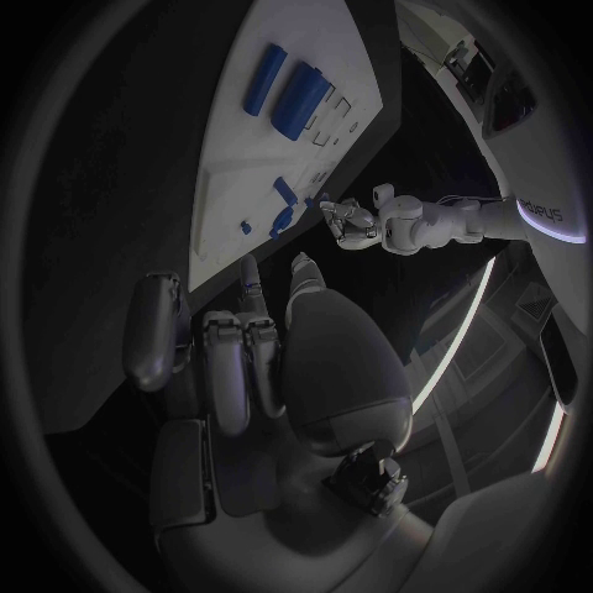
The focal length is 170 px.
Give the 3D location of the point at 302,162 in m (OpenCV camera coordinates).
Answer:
(0.016, -0.186, 0.251)

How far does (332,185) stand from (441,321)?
9.870ft

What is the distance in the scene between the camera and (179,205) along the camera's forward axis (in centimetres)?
14.1

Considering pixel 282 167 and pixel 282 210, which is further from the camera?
pixel 282 210

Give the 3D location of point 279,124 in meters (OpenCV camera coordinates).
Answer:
(-0.012, -0.133, 0.126)

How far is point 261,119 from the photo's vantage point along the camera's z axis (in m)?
0.128

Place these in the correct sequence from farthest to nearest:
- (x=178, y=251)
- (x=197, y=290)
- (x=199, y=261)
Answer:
(x=197, y=290)
(x=199, y=261)
(x=178, y=251)

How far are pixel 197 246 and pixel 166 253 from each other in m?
0.042

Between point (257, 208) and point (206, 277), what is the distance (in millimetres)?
157

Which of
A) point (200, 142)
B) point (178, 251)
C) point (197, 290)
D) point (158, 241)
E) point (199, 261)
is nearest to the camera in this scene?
point (200, 142)

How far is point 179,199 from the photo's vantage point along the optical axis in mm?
136

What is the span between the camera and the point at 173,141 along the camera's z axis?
8.8cm

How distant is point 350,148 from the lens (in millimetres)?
353

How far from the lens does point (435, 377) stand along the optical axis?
1.316m

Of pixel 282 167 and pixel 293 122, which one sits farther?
pixel 282 167

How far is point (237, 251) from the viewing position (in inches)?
13.39

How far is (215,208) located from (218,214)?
0.012 m

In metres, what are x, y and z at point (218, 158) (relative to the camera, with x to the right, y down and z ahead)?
(-0.072, -0.107, 0.130)

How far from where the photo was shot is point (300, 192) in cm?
35.3

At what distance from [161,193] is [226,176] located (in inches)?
2.55

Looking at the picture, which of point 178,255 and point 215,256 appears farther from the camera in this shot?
point 215,256

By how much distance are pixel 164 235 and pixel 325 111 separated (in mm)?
229

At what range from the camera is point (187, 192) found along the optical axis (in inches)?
5.43
